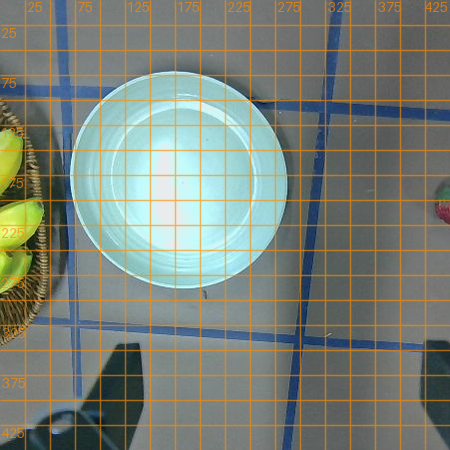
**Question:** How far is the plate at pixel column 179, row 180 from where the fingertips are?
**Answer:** From the end effector fingertips to the plate at pixel column 179, row 180 it is 0.307 meters.

